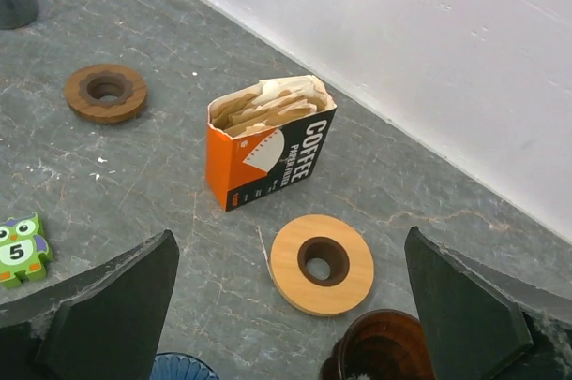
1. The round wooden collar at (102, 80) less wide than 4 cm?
No.
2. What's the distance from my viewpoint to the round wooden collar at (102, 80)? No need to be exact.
54 cm.
